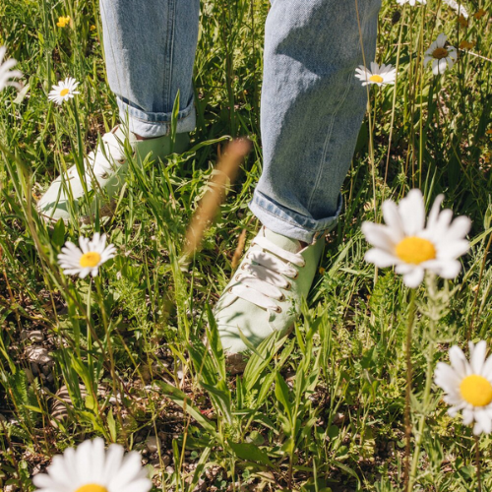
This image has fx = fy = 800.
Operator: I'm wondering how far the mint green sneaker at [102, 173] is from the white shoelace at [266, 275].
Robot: The white shoelace at [266, 275] and the mint green sneaker at [102, 173] are 30.0 centimeters apart.
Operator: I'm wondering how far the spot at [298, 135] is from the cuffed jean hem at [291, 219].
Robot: The cuffed jean hem at [291, 219] and the spot at [298, 135] are 12.4 centimeters apart.
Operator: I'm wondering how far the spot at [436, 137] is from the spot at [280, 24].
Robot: The spot at [280, 24] and the spot at [436, 137] are 46.6 centimeters apart.
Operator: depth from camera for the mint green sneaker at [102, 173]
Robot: Looking through the camera, the mint green sneaker at [102, 173] is about 118.6 centimeters away.
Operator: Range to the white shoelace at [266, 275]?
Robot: Measured from the camera, the white shoelace at [266, 275] is 108.0 centimeters away.
